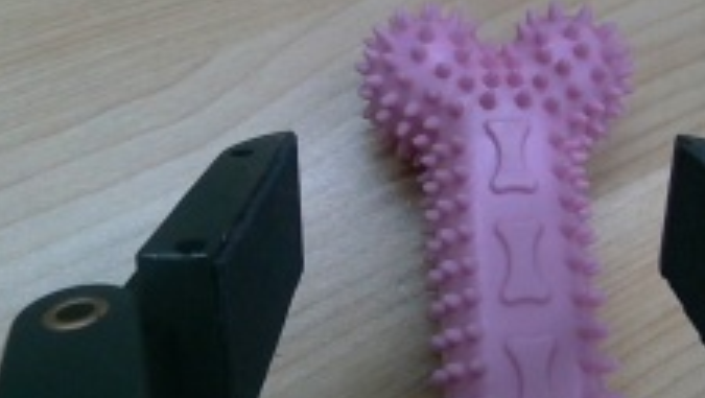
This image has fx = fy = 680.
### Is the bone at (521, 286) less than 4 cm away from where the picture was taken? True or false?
False.

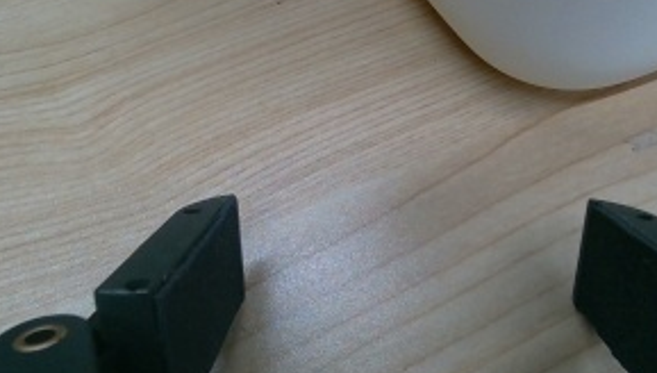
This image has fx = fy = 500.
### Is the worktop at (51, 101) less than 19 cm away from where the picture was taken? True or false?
True.

